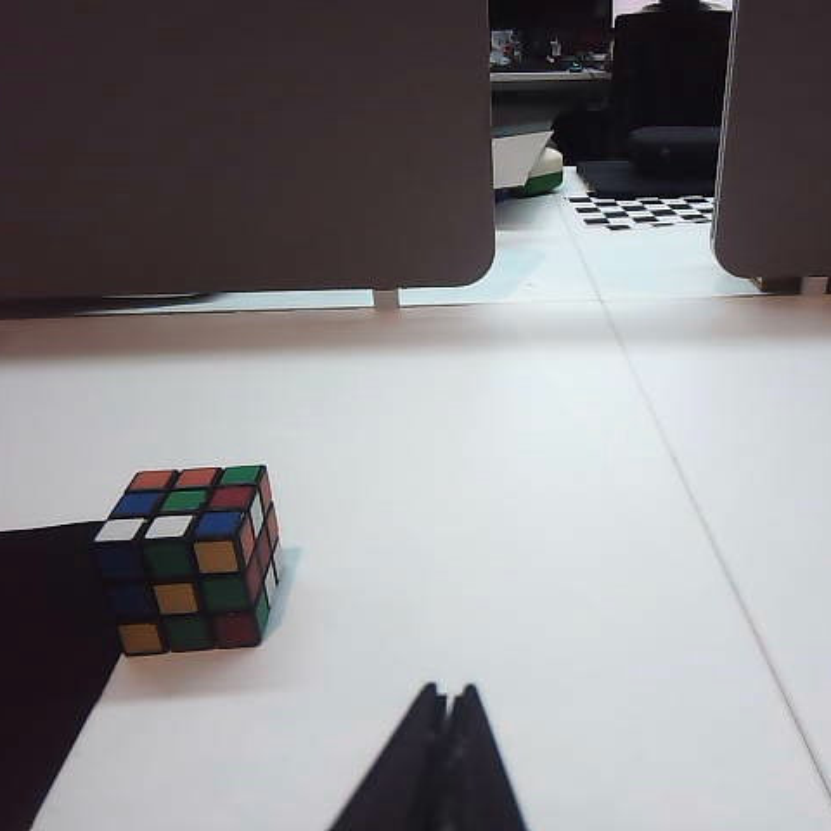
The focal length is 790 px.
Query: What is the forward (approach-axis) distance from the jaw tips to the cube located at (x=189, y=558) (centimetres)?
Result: 17
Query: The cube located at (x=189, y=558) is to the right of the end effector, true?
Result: No
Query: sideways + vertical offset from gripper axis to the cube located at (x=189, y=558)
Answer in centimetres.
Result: 13 to the left; 13 down
